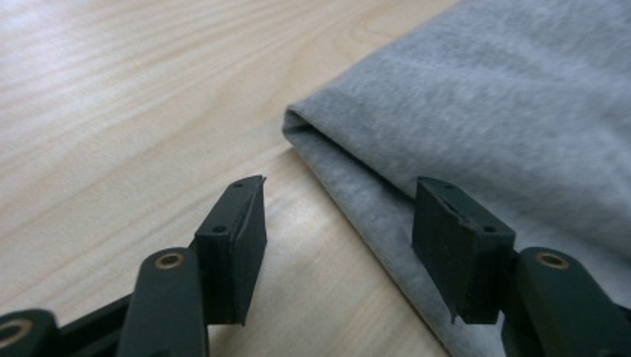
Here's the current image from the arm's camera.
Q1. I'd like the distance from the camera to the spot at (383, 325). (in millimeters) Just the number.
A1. 105

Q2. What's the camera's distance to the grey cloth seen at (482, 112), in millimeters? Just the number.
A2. 107

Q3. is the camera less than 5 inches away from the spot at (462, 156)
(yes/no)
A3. yes

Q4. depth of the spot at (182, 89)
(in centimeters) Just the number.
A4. 14

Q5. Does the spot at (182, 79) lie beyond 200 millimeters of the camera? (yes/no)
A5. no

